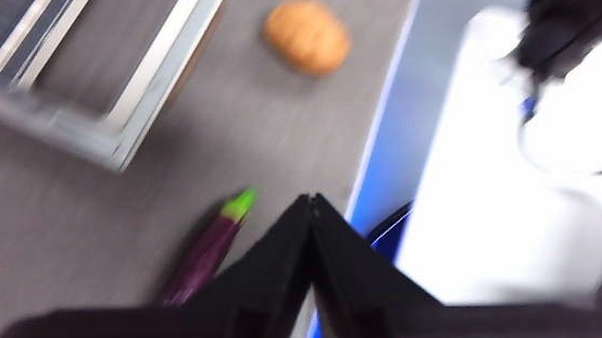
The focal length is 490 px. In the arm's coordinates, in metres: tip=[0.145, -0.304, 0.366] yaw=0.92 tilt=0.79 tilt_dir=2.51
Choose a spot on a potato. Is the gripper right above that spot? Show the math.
Potato: pixel (308, 37)
Where the gripper would land: (322, 307)
Gap right in the image ≈ -0.009 m
Gap up in the image ≈ 0.243 m
Image right, in the arm's axes = (cos(yaw), sin(yaw)) = (cos(0.92), sin(0.92)) = (0.606, 0.796)
Image up, in the arm's axes = (-sin(yaw), cos(yaw)) = (-0.796, 0.606)
Move = gap right · image right + gap up · image up = -0.009 · (0.606, 0.796) + 0.243 · (-0.796, 0.606) = (-0.199, 0.140) m
Goal = tip + move = (0.145, -0.304) + (-0.199, 0.140) = (-0.054, -0.164) m
Distance to move = √((-0.199)² + 0.140²) = 0.243 m
Lined up (within 0.02 m)? 0.243 ≥ 0.02, so no
